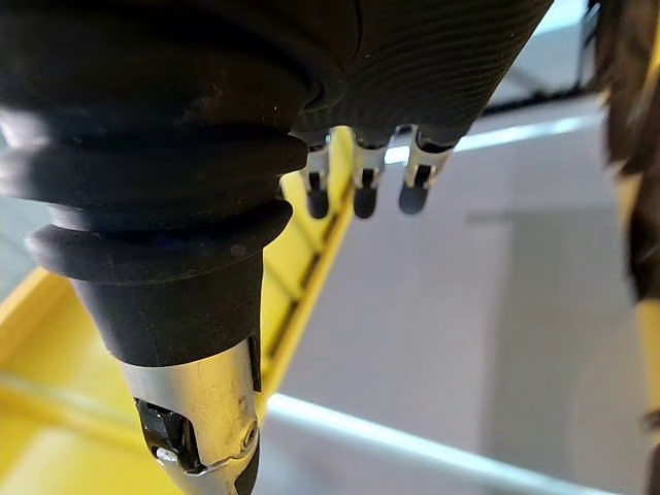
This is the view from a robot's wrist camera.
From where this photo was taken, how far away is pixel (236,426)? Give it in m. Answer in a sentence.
The depth of pixel (236,426) is 0.097 m.
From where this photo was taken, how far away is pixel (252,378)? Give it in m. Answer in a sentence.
The depth of pixel (252,378) is 0.097 m.
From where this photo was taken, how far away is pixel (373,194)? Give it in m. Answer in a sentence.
The depth of pixel (373,194) is 0.189 m.
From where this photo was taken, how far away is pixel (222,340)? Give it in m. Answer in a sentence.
The depth of pixel (222,340) is 0.082 m.
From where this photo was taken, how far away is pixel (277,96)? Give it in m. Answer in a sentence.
The depth of pixel (277,96) is 0.058 m.
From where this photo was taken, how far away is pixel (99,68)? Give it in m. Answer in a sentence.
The depth of pixel (99,68) is 0.040 m.
